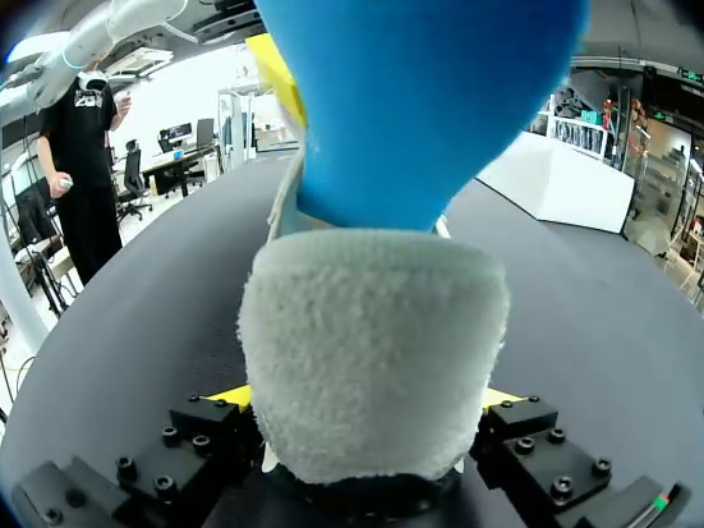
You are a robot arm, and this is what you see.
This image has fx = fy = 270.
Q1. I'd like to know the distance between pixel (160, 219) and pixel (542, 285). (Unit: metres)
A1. Close to 0.578 m.

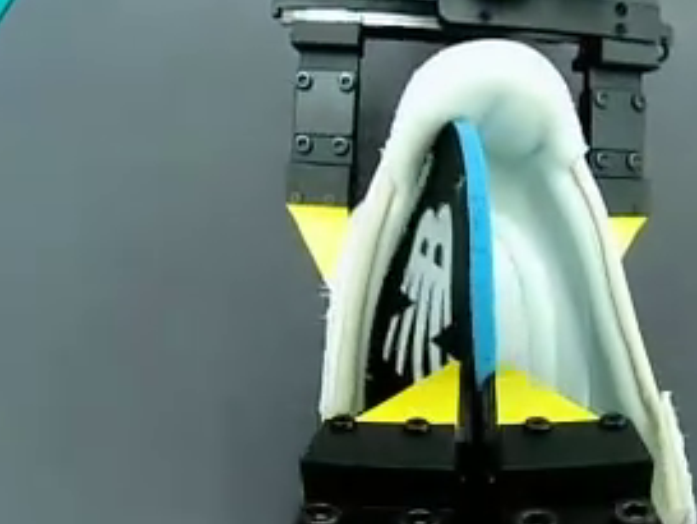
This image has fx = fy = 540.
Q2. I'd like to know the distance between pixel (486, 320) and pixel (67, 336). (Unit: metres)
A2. Close to 0.197 m.

